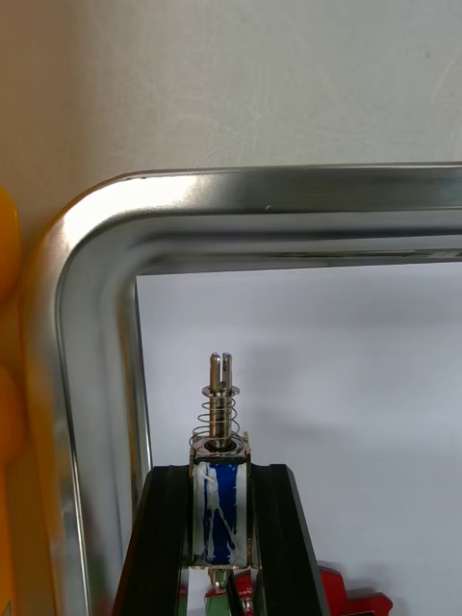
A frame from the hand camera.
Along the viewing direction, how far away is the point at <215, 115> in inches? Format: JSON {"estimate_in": 4.8}
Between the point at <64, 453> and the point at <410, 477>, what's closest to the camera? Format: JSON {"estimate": "point at <64, 453>"}
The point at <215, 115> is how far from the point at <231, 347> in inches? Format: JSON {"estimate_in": 3.1}
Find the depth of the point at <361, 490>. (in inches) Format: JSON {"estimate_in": 5.5}
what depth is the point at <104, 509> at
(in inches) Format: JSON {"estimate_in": 4.7}
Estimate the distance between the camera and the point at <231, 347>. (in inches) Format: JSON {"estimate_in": 5.2}
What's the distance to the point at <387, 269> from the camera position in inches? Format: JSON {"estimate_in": 5.0}
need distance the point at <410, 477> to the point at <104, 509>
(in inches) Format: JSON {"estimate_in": 4.3}
